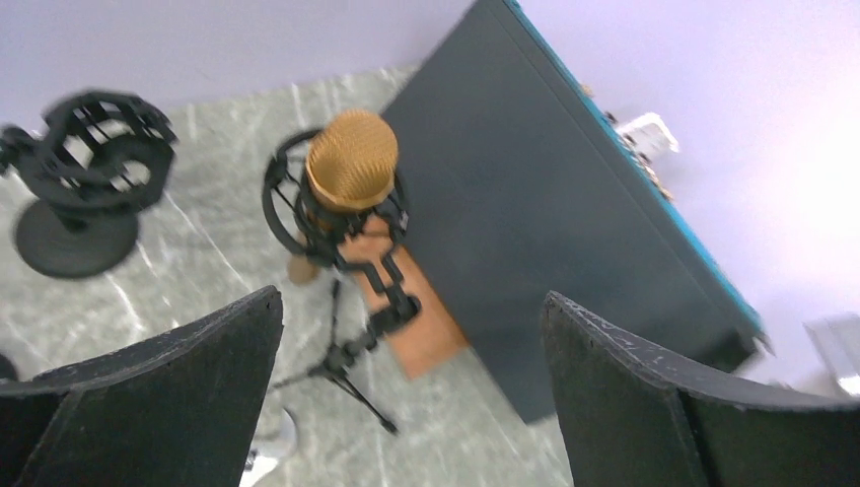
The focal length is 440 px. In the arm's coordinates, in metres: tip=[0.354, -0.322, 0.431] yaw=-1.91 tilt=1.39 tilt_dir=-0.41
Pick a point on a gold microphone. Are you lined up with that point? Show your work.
Gold microphone: pixel (350, 162)
Spot straight below the gripper: (285, 421)
Gap right in the image ~ -0.018 m, ignoring height (the point only appears right of the landing spot because of the viewpoint)
Gap up in the image ~ 0.087 m
Image right, in the arm's axes = (cos(yaw), sin(yaw)) = (cos(-1.91), sin(-1.91)) = (-0.333, -0.943)
Image up, in the arm's axes = (-sin(yaw), cos(yaw)) = (0.943, -0.333)
Move = gap right * image right + gap up * image up = -0.018 * (-0.333, -0.943) + 0.087 * (0.943, -0.333) = (0.088, -0.012) m
New position = tip + move = (0.354, -0.322) + (0.088, -0.012) = (0.442, -0.334) m
Length of the move = sqrt(0.088**2 + (-0.012)**2) = 0.089 m
Lined up (within 0.02 m)? 0.089 >= 0.02, so no
